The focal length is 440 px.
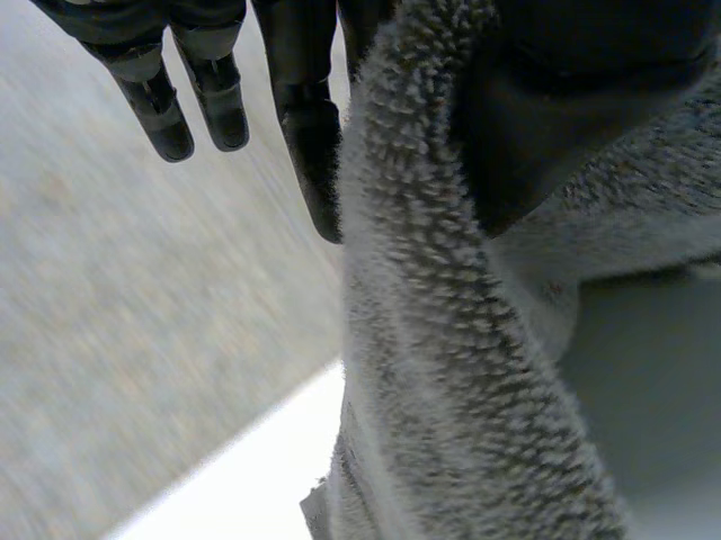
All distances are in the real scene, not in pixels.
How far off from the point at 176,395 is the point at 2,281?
24.9 centimetres

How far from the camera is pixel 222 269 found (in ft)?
2.053

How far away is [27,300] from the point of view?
0.538m

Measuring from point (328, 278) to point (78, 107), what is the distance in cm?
40.4

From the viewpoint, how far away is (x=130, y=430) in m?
0.573

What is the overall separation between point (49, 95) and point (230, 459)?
1.710 ft

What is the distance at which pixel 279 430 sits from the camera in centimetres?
56.6

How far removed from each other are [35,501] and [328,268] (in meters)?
0.472

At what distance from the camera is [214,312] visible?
618 millimetres

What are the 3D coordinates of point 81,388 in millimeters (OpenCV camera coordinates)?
(-354, 146, 555)

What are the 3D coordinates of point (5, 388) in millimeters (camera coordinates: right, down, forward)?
(-428, 138, 526)

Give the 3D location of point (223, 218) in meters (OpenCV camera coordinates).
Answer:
(-0.196, -0.078, 0.629)

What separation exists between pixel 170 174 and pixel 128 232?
9.6 cm

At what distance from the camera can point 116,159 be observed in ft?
1.909

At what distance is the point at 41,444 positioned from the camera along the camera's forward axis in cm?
53.7

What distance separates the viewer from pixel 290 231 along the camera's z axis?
66.4cm

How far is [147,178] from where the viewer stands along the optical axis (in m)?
0.595

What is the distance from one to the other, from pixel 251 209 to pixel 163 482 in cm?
39.0
